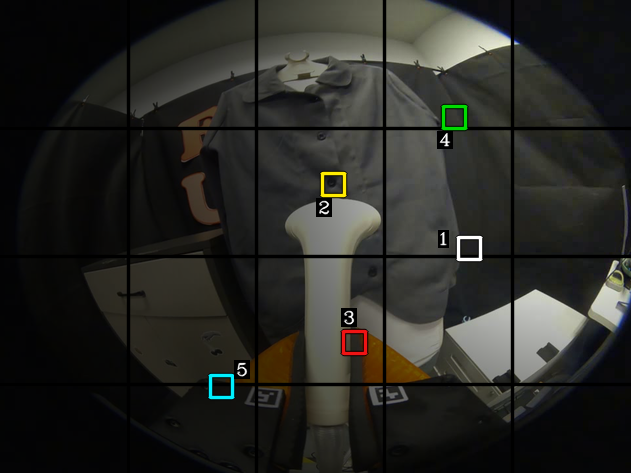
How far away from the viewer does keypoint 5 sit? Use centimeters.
6.2 cm.
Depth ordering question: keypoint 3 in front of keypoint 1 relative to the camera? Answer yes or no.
Yes.
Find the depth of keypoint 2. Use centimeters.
36.4 cm.
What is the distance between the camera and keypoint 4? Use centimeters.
87.7 cm.
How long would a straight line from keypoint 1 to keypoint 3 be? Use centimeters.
125.9 cm.
